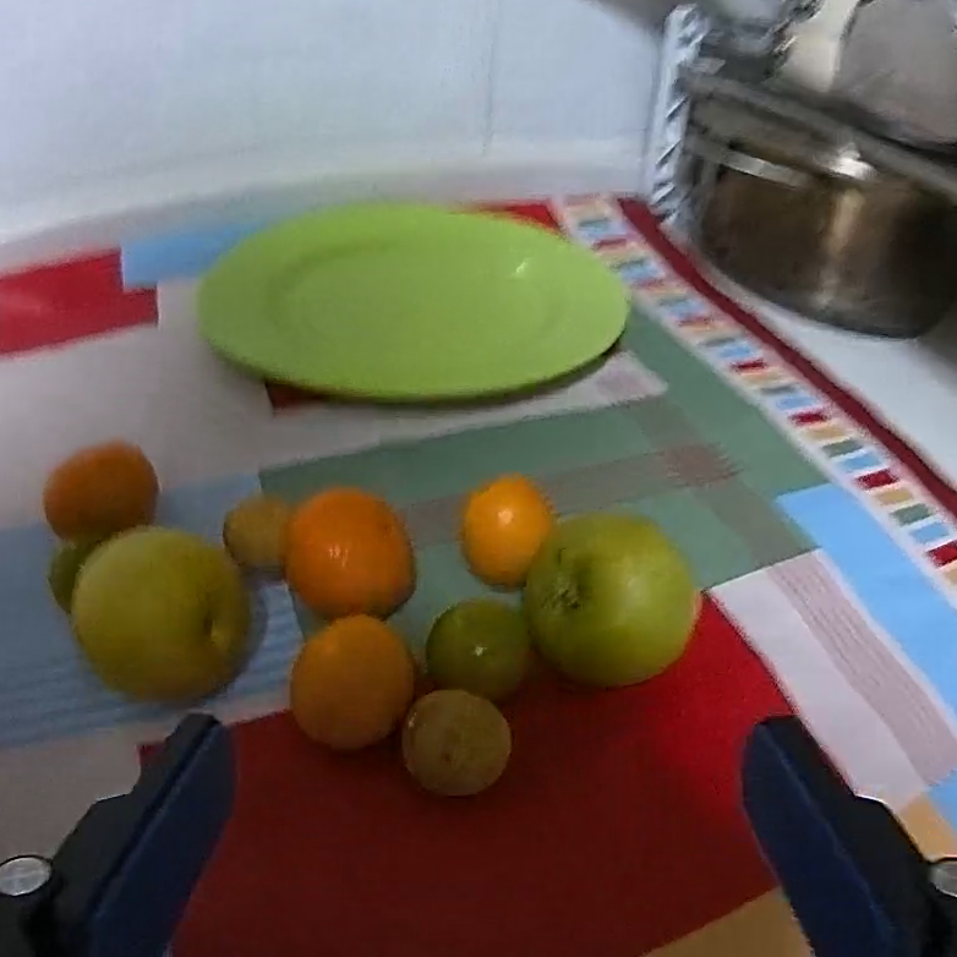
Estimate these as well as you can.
When carrying the smaller fruit near [453, 731] past obstacles, does the arm need less clearance than with the larger fruit near [610, 594]?
(A) no (B) yes
Answer:
B
Which direction, left or right as seen by the camera, moves the smaller fruit near [453, 731] horizontally farther from the larger fruit near [610, 594]?
(A) left (B) right
Answer:
A
If a robot misplaced the smaller fruit near [453, 731] onto the larger fruit near [610, 594]'s location, which direction in the image fixes it, left or right?
(A) left (B) right
Answer:
A
Claim one says the larger fruit near [610, 594] is the smaller object; claim two says the smaller fruit near [453, 731] is the smaller object. Which is wrong, claim one or claim two?
(A) claim two (B) claim one
Answer:
B
